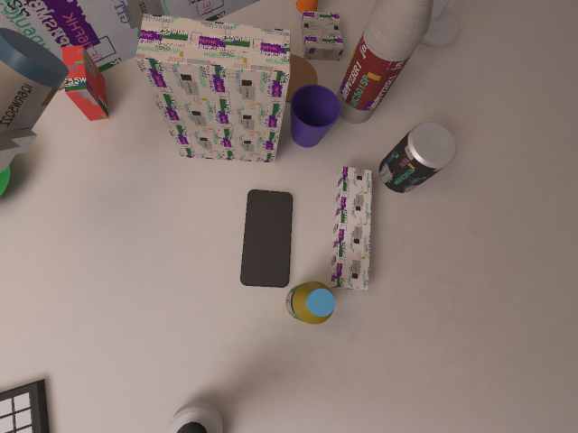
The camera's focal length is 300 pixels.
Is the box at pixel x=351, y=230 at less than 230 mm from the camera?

No.

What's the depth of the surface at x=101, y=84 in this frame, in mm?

About 492 mm.

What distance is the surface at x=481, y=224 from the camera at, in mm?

About 528 mm.

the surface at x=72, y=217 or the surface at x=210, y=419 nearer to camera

The surface at x=210, y=419.

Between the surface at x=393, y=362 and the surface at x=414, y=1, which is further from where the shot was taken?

The surface at x=393, y=362.

